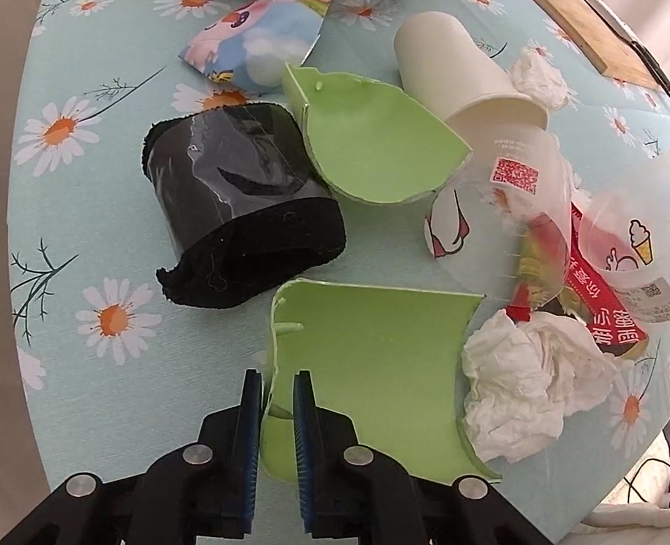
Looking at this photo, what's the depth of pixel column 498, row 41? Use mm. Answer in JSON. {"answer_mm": 286}
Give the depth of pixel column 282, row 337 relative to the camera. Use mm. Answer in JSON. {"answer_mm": 121}
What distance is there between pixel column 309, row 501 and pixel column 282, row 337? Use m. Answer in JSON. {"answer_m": 0.061}
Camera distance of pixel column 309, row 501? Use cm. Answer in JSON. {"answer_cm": 6.8}
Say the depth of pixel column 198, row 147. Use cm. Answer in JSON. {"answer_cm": 12.8}
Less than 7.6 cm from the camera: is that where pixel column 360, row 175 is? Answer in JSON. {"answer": false}
